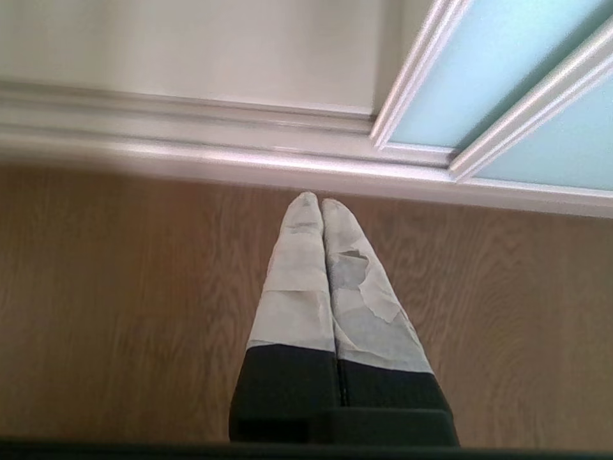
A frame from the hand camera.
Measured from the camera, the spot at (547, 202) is 62.7 centimetres away.
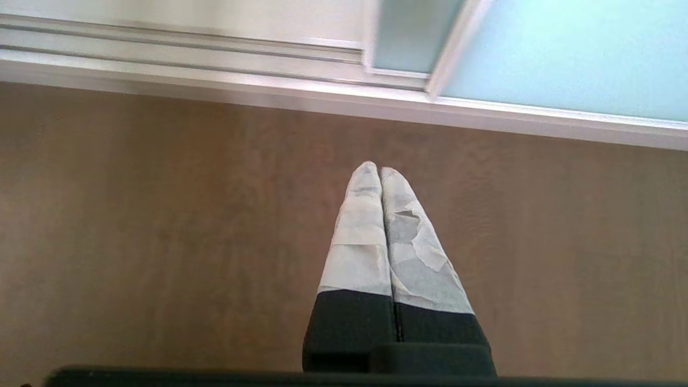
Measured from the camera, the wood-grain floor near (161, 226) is 61.1 centimetres away.
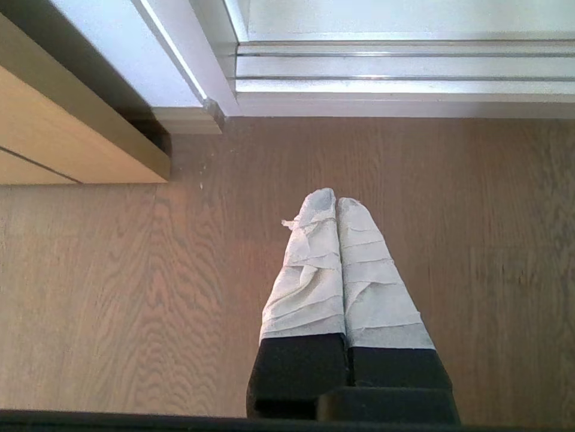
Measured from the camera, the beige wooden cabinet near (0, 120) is 41.2 centimetres away.
